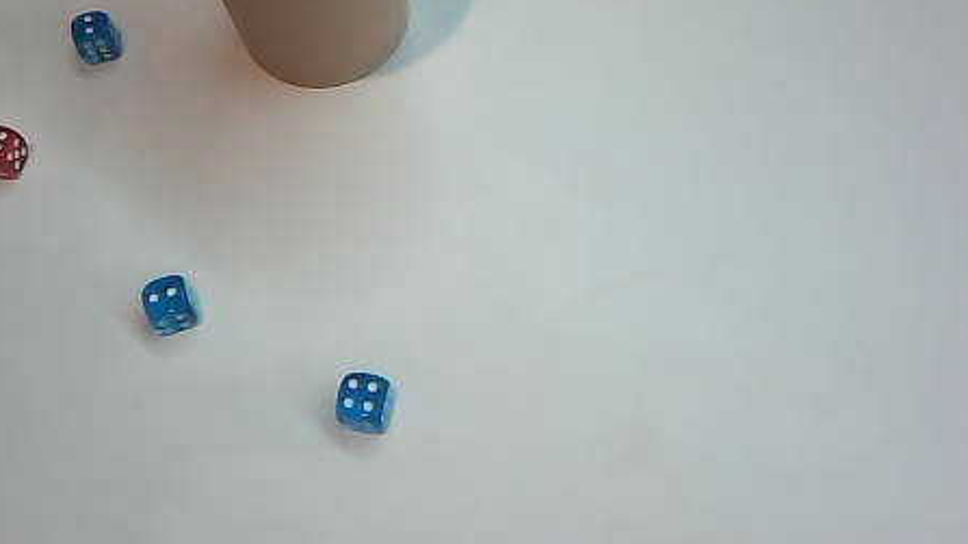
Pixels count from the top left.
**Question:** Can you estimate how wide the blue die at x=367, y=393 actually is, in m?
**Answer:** 0.013 m, roughly.

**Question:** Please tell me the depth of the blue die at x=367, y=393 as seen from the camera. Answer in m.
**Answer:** It's roughly 0.237 m from the lens.

